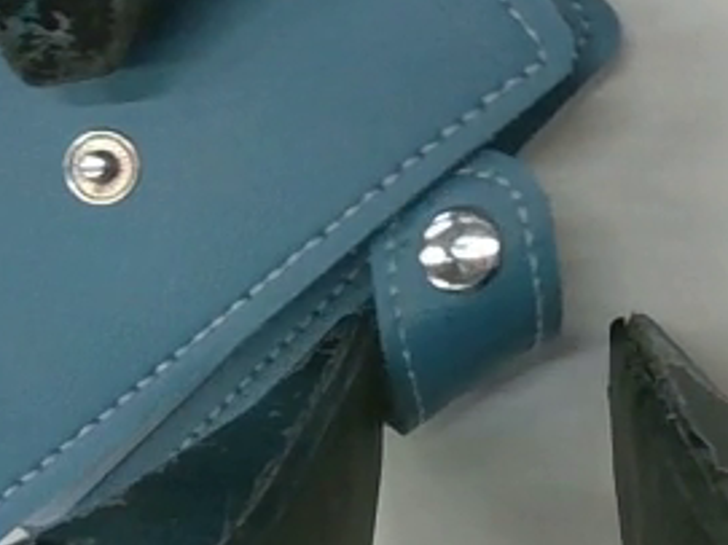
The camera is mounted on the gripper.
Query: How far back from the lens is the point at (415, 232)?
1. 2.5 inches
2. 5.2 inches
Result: 2
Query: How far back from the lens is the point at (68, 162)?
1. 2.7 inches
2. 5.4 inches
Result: 2
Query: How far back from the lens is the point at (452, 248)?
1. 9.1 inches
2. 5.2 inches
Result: 2
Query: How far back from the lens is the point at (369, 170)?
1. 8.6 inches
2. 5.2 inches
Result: 2
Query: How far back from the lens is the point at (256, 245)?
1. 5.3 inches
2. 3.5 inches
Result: 1
